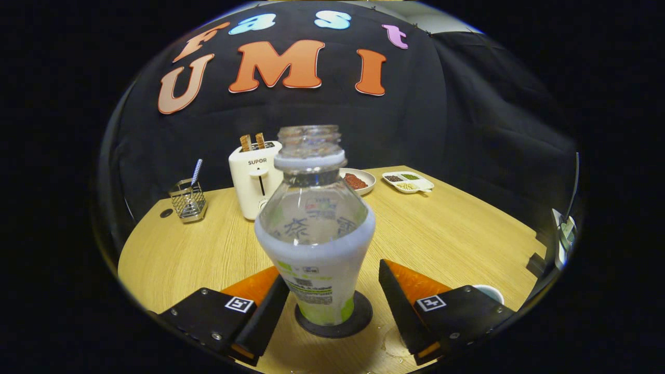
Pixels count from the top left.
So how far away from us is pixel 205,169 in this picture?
It's roughly 48.6 cm from the lens.
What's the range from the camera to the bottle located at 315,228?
About 7.4 cm from the camera.
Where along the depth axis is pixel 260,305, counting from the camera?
Roughly 7.1 cm from the viewpoint.
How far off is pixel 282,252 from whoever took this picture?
Estimated at 7.1 cm.
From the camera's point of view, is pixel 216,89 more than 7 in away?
yes
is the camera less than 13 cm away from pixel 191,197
no
